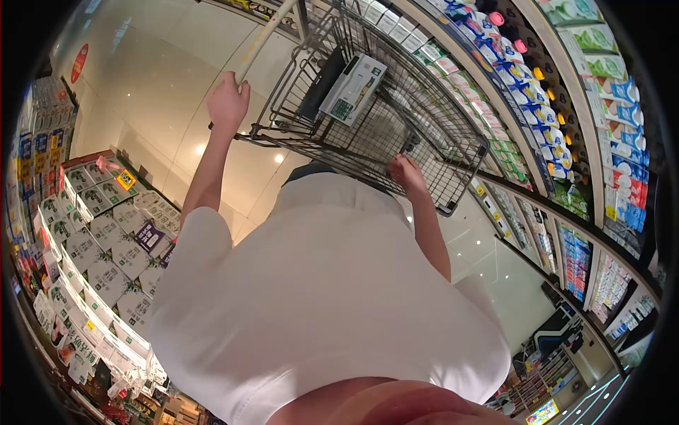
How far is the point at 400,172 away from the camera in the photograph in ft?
2.133

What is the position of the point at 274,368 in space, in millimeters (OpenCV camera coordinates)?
(-49, 120, 134)

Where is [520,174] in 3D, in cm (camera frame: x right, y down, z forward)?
(79.4, -17.4, 69.3)

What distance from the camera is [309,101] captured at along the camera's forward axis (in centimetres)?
64.5

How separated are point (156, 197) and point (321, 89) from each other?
147.1cm

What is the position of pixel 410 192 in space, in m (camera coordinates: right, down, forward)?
(0.193, -0.059, 0.561)

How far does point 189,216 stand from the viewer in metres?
0.283

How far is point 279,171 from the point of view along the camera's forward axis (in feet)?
4.672

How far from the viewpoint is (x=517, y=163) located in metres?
0.653

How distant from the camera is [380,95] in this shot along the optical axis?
905 mm

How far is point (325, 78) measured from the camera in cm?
62.6

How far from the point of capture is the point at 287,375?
132 mm

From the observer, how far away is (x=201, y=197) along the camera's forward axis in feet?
1.174

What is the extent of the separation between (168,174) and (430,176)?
5.663ft

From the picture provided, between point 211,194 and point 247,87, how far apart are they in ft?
0.873
